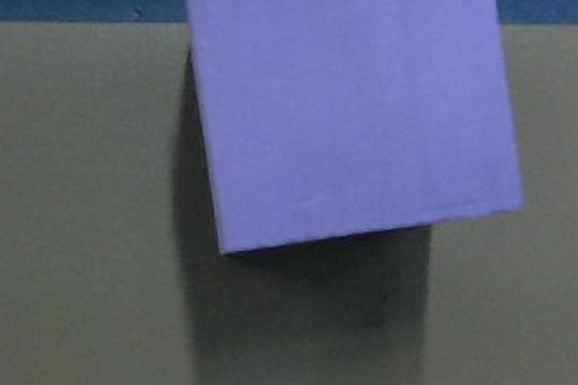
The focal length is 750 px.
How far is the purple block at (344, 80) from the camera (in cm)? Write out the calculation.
True span ~ 6.0 cm
Endpoints: (200, 101), (502, 59)
Span in the image = sqrt((502 - 200)**2 + (101 - 59)**2) = 305 px
Depth = focal length * true span / span in the image = 750 * 6.0 / 305 = 14.8 cm
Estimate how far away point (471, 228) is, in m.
0.209
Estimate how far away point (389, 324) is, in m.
0.207
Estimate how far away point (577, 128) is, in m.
0.211
